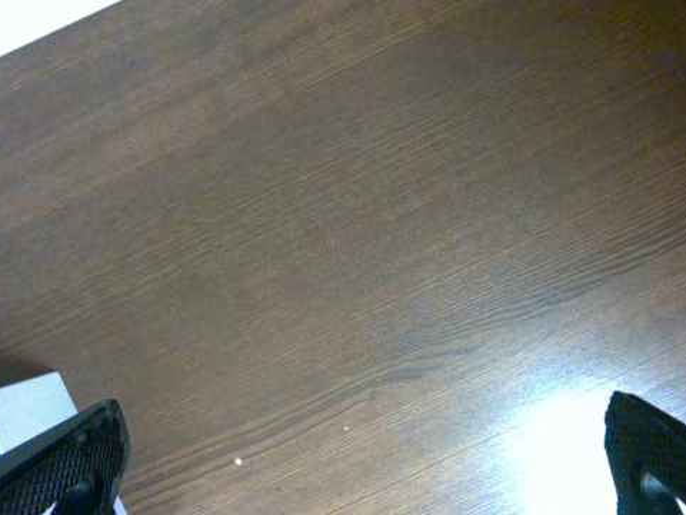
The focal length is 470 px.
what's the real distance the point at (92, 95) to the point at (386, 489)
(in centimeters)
Roughly 43.5 centimeters in a straight line.
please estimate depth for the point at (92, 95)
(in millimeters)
I'd estimate 417 millimeters.
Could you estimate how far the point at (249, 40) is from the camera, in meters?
Around 0.419 meters.
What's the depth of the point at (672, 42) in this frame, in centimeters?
Depth: 41.6 centimeters.
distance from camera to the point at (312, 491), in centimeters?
About 39.7 centimeters.
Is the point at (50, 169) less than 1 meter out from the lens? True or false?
True
